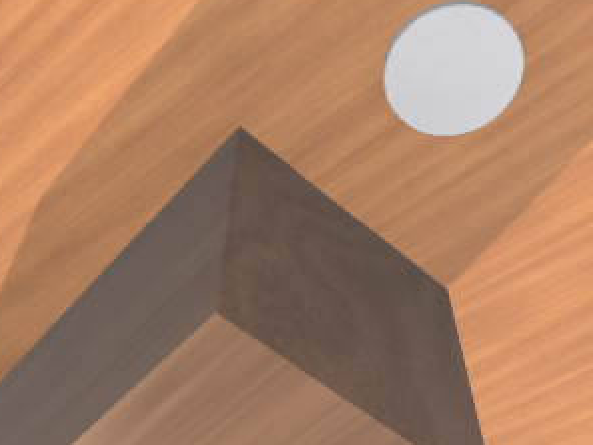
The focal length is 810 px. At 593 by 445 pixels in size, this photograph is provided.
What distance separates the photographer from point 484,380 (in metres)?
0.143

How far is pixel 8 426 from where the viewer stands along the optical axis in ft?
0.394

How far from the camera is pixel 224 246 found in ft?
0.299

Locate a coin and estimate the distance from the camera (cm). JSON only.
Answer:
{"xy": [454, 68], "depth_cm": 11.0}

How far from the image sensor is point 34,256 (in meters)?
0.129

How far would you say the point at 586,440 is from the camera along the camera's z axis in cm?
15.2

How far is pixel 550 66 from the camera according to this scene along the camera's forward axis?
11.2cm
